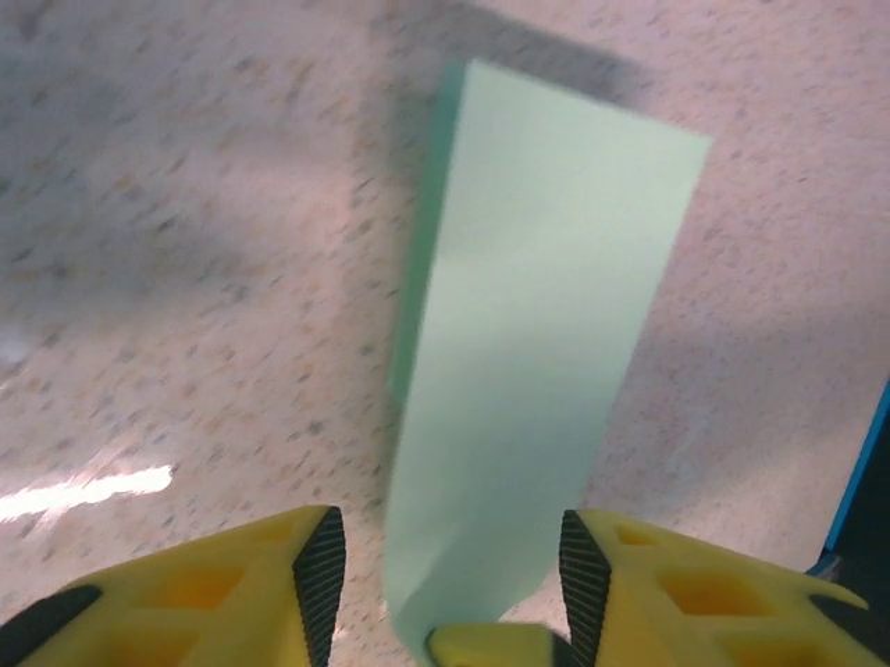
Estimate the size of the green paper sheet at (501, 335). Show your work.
Actual size: about 18.0 cm
Edges: (400, 637), (582, 97)
Size in the image = sqrt((582 - 400)^2 + (637 - 97)^2) = 570 px
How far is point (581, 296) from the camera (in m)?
0.170
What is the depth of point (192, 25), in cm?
10.8
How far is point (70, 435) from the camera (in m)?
0.118
